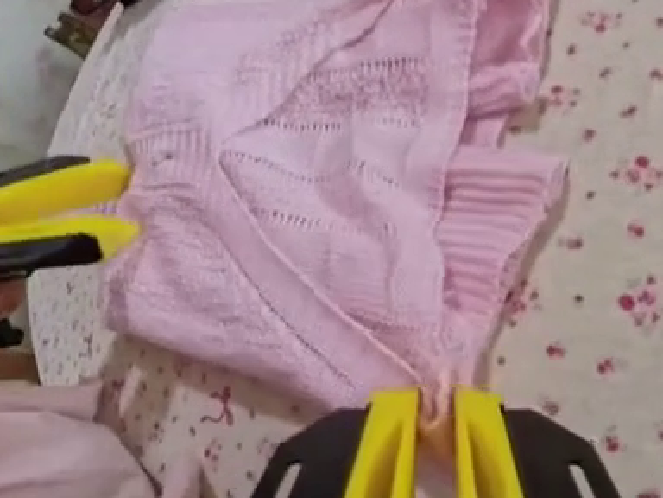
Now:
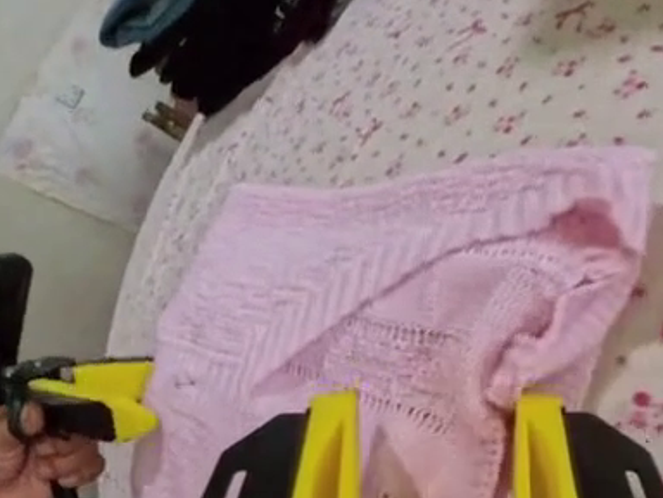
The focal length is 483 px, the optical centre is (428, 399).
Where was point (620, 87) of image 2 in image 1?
out of view
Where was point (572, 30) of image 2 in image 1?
out of view
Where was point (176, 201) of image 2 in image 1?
[101, 83]
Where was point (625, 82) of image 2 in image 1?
out of view
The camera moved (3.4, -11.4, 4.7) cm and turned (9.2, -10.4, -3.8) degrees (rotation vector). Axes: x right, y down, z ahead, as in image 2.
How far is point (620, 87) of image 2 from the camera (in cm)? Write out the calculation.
Match in image 1: out of view, so can't triangulate
Depth by eye ≈ 21.0 cm
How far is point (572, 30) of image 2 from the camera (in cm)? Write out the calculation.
Match in image 1: out of view, so can't triangulate
Depth by eye ≈ 24.4 cm
